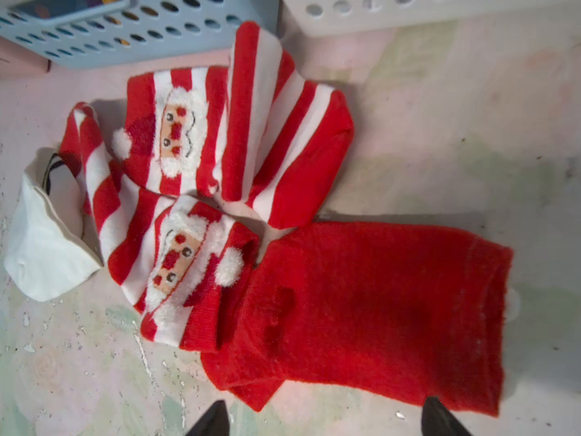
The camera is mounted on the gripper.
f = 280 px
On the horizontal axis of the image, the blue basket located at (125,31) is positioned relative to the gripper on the left.
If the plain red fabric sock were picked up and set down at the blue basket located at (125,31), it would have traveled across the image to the left.
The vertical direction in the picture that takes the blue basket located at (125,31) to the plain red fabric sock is down.
